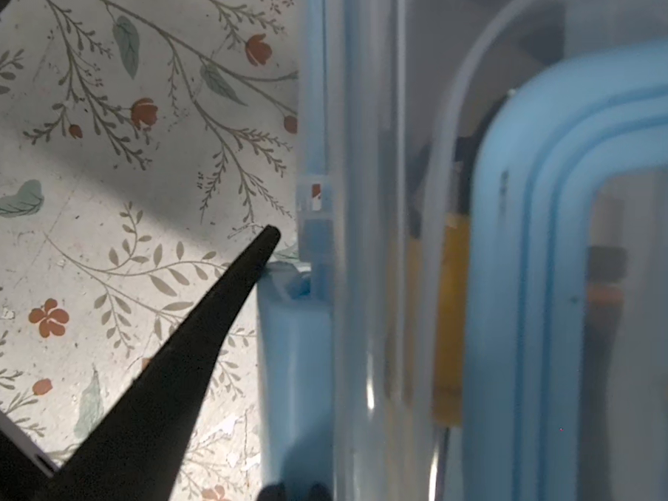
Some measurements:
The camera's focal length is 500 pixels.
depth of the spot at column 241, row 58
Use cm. Depth: 19.7 centimetres.
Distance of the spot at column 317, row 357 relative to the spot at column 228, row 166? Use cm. Around 12.4 centimetres, point to point.
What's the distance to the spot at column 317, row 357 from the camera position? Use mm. 97 millimetres or so.
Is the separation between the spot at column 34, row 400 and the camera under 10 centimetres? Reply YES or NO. NO
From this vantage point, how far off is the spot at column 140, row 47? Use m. Around 0.197 metres.
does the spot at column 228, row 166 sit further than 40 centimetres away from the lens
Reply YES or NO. NO
